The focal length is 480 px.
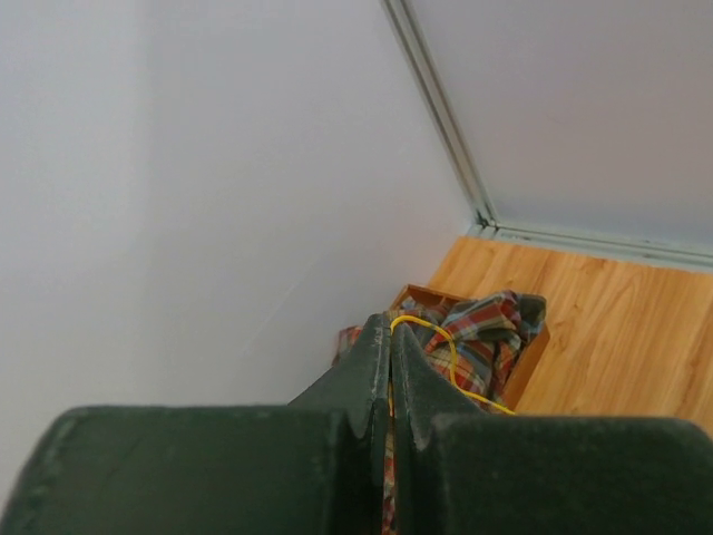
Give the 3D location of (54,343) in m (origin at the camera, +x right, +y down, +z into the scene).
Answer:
(-0.296, 0.075, 0.492)

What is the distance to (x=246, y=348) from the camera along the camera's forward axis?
64.8 cm

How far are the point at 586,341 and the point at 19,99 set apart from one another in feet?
2.323

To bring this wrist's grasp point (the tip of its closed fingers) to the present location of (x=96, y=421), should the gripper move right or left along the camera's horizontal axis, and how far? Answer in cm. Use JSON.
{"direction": "left", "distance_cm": 3.0}

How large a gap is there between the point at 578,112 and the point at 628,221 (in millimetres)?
214

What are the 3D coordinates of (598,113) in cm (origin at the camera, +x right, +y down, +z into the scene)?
(33.9, -21.6, 64.6)

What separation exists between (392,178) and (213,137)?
309mm

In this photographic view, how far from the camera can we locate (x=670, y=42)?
20.78 inches

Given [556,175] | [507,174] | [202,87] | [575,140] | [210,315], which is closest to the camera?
[202,87]

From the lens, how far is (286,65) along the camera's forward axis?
61.2 cm

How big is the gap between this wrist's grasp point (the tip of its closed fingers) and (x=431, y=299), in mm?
661

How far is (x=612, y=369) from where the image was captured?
2.026 feet

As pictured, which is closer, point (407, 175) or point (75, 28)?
point (75, 28)

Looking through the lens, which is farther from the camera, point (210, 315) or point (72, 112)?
point (210, 315)

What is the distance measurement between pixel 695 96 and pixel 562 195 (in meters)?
0.268

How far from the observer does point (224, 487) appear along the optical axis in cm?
3.2

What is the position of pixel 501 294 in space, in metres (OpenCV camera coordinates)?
(0.198, 0.037, 0.639)

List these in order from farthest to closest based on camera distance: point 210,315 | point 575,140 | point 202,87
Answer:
point 575,140 → point 210,315 → point 202,87

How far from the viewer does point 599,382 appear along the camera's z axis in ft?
2.018

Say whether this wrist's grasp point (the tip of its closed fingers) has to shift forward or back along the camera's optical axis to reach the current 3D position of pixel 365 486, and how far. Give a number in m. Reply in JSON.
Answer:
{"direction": "back", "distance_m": 0.097}

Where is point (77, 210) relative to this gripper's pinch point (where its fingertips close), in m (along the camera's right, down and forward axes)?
(-0.280, -0.076, 0.337)

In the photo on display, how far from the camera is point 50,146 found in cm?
46.2

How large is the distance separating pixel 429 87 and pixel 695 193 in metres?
0.429

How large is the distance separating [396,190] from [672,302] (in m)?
0.442

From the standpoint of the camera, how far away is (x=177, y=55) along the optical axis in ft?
1.715

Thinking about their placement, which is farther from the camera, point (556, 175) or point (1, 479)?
point (556, 175)

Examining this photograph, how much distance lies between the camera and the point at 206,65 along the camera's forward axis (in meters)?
0.545
